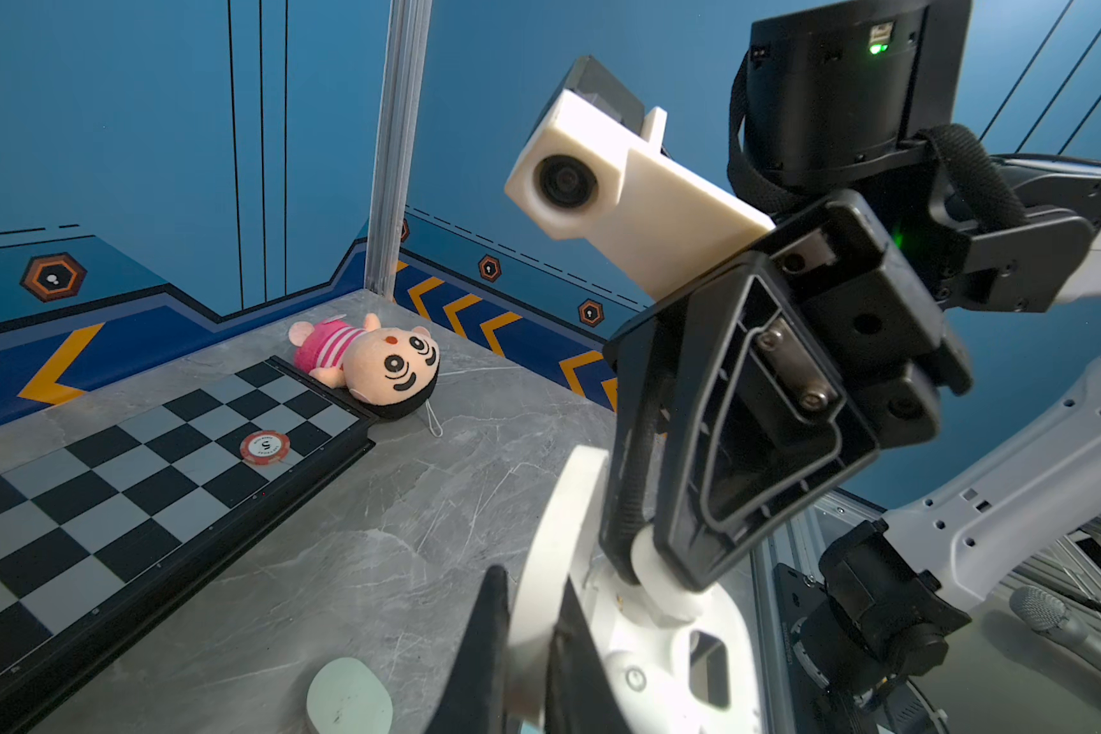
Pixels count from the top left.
> If this photo were rotated 360 degrees, which side would the plush doll located at (x=382, y=363) be on, right or left?
[a] left [b] right
[a] left
> Suppose two grippers wait at opposite side edges of the image. Which one, left or right, has the shorter reach to the red chip located at (x=263, y=448)?
[a] left [b] right
[a] left
> To move the plush doll located at (x=382, y=363) away from the middle of the image, do I slide it right or left?
[a] right [b] left
[b] left
